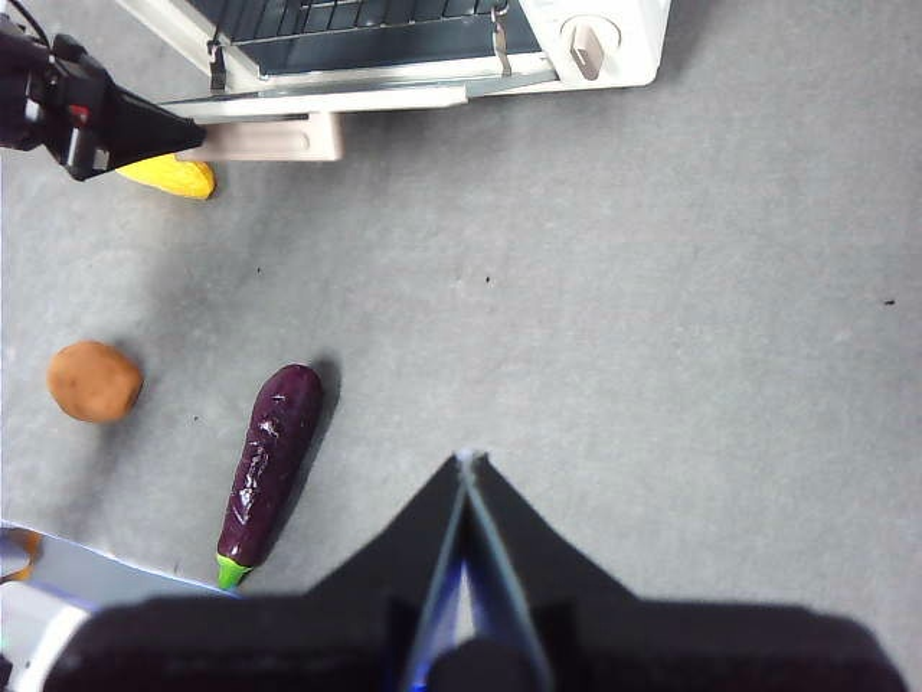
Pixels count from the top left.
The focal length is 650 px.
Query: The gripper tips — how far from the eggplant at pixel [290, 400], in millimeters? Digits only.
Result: 362
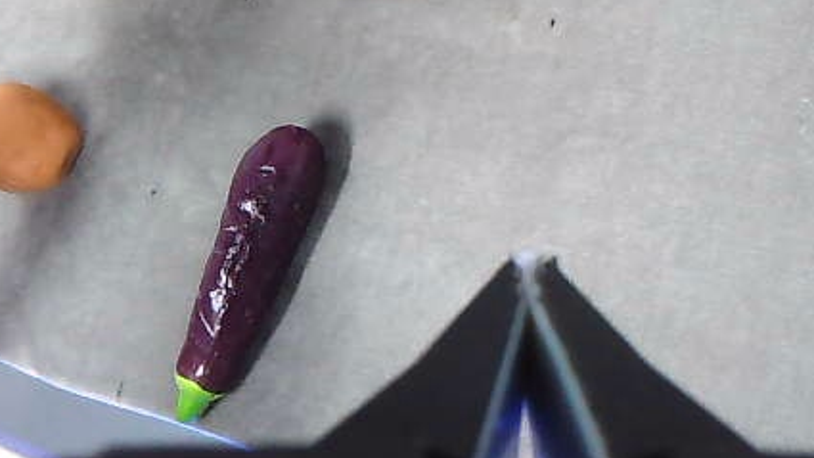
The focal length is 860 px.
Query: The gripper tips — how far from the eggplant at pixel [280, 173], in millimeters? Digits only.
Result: 362
